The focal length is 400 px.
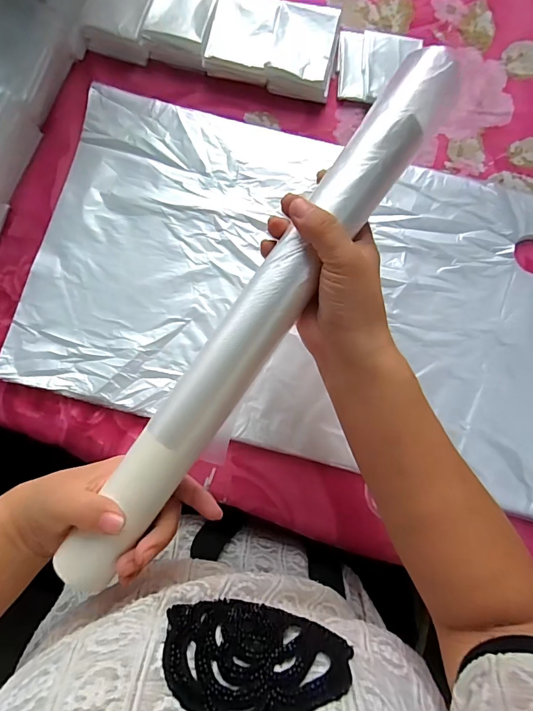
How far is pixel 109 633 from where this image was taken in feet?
0.687

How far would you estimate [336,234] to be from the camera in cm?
23.2

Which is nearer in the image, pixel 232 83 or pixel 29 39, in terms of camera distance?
pixel 29 39

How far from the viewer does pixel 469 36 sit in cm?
43.7

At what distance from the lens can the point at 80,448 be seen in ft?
1.208

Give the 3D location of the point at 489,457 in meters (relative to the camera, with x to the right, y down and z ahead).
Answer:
(0.203, 0.093, 0.364)

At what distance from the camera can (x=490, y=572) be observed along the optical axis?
0.241 meters

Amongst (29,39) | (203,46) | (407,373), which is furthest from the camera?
(203,46)

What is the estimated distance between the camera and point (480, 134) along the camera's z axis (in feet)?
1.378

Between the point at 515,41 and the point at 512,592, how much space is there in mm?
537

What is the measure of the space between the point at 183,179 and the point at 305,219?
21.7 centimetres

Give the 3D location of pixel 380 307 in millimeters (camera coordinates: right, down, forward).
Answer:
(72, -30, 250)

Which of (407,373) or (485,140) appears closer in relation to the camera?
(407,373)

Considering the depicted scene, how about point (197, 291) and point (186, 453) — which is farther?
point (197, 291)

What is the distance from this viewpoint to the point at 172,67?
0.423 metres

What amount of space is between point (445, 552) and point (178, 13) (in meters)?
0.531

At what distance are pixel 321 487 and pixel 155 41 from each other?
1.534 feet

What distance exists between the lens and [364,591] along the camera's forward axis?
382 millimetres

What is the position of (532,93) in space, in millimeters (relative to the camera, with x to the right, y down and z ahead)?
(283, -279, 426)

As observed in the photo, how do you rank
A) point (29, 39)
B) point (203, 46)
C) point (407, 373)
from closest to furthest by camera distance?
point (407, 373)
point (29, 39)
point (203, 46)

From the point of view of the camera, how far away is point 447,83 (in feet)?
0.858

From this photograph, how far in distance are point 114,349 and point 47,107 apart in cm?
25.7

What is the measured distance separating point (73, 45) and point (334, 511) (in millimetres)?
533
